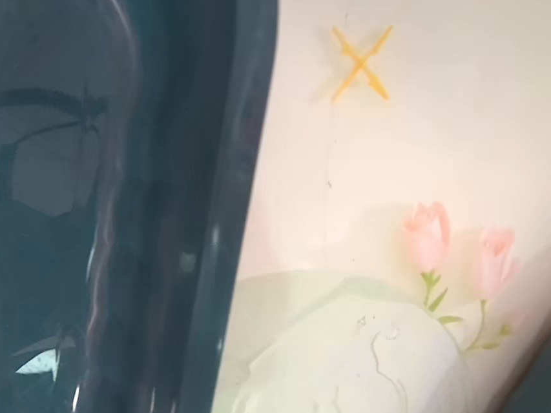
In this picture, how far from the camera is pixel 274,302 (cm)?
About 16.4 cm.
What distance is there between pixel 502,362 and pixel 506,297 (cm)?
About 3.2 cm.
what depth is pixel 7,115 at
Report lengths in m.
It's about 0.127 m away.
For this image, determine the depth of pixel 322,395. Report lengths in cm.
The camera is 17.7 cm from pixel 322,395.
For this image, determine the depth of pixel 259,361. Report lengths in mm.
166 mm or so.
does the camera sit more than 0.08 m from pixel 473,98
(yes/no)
Yes.
